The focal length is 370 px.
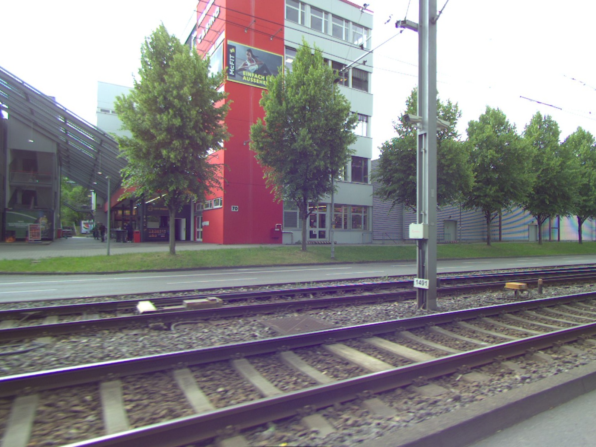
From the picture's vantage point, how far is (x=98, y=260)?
680 inches

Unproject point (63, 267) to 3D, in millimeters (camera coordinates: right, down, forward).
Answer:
(-10256, 1845, 15794)

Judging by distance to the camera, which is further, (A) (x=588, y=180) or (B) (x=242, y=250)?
(A) (x=588, y=180)

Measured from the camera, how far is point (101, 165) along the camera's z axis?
37.7m

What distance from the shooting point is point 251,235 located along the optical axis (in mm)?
29622

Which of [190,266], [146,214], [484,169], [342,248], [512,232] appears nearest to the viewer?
[190,266]

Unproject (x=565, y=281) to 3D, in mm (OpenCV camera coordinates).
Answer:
(7707, 1613, 10706)

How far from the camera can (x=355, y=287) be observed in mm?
9394

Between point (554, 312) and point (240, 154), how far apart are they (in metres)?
25.2

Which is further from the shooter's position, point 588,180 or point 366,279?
point 588,180

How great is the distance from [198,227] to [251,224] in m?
6.96

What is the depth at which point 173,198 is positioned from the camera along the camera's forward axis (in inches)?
774

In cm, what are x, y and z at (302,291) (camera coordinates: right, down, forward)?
(10, 155, 865)

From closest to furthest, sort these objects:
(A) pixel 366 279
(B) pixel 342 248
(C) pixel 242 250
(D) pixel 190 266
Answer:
(A) pixel 366 279 → (D) pixel 190 266 → (C) pixel 242 250 → (B) pixel 342 248

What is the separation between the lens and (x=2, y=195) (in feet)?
111

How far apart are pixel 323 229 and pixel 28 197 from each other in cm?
3232

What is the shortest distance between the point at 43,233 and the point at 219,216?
19.6 metres

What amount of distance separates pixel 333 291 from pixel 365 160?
2922 centimetres

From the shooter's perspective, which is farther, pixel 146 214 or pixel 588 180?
pixel 588 180

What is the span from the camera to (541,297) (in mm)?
7657

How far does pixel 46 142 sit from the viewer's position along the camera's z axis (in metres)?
35.4

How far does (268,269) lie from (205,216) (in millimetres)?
17533

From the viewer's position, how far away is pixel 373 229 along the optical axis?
120ft
